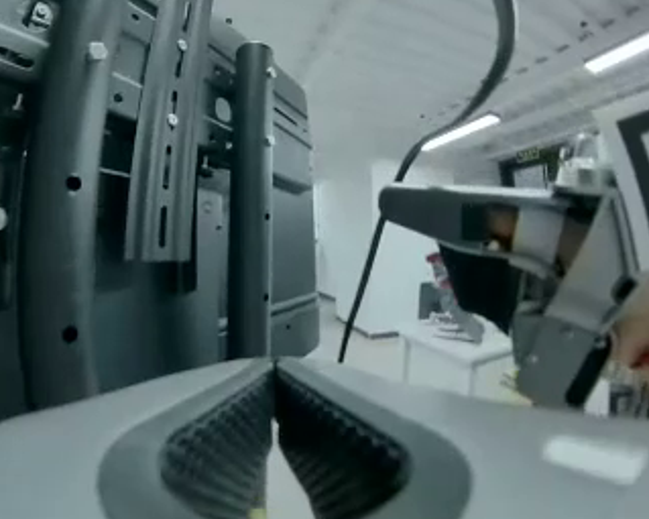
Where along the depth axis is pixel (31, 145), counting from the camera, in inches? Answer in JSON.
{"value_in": 5.0}
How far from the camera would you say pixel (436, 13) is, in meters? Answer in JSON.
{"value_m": 1.795}
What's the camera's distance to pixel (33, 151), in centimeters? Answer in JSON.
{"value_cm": 12.6}
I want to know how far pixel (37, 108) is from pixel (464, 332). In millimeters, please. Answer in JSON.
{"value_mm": 1832}
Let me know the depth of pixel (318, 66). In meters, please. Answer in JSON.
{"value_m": 2.352}
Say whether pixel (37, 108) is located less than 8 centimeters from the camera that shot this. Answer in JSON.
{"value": false}
